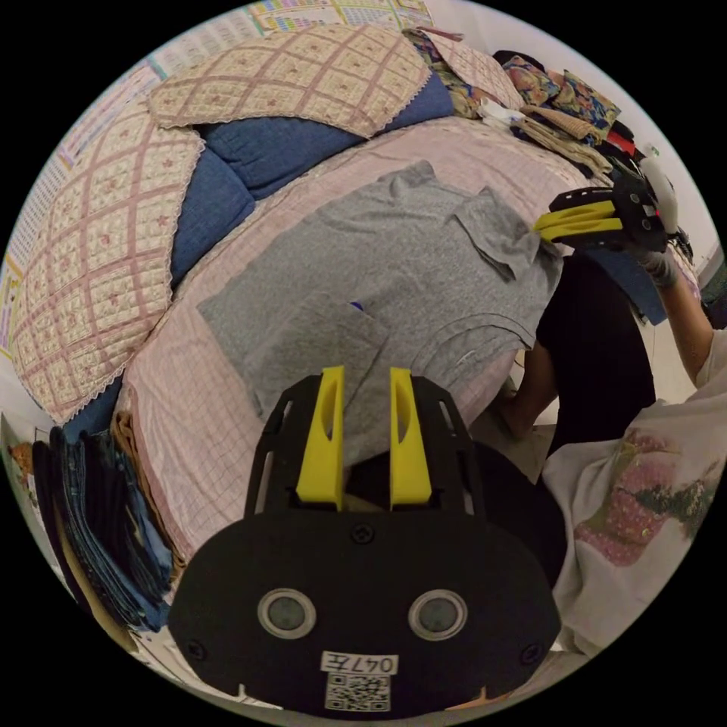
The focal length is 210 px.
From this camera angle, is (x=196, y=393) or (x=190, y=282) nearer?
(x=196, y=393)

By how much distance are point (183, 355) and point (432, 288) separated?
70.4 cm

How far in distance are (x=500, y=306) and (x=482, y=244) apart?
167 mm

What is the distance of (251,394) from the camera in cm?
41.6

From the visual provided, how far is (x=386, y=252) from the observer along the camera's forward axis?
17.54 inches

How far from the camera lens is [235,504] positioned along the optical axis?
356 millimetres

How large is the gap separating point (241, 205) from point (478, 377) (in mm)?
1046

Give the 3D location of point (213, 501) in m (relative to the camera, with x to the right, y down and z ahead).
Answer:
(-0.365, 0.309, 0.362)

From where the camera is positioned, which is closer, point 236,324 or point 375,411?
point 375,411

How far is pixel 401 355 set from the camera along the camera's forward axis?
384mm

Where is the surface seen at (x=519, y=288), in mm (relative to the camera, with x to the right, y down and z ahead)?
(344, -188, 390)

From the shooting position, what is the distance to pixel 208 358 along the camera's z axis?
0.470m

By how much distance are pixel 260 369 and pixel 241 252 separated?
456 millimetres

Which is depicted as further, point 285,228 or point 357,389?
point 285,228

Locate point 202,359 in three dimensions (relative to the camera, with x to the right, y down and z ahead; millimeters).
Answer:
(-450, -31, 474)

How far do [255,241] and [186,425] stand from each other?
1.941 ft

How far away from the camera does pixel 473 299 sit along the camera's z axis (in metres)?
0.389

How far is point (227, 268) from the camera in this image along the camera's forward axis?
55.8 centimetres

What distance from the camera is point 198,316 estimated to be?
20.63 inches

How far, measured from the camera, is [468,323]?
1.254 ft

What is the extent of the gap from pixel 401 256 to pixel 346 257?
130mm
